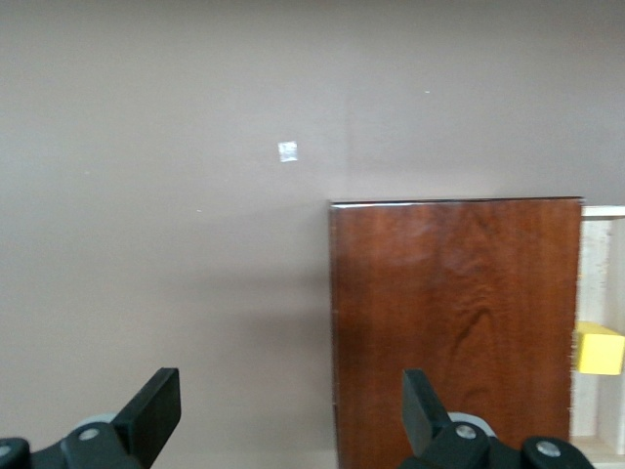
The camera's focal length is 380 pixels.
Question: The point at (182, 431) — depth, in m?
Answer: 0.633

Question: Order the point at (211, 194) and the block at (599, 350) by distance to the camera: which is closest?
Answer: block at (599, 350)

Question: Report the depth value at the point at (107, 42). Answer in m.
Answer: 0.561

